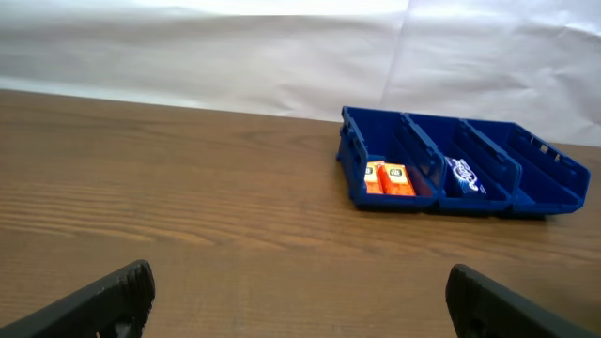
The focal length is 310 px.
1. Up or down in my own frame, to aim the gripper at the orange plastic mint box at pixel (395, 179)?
down
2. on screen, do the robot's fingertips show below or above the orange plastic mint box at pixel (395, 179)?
below
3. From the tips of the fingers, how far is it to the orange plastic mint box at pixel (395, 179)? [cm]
33.5 cm
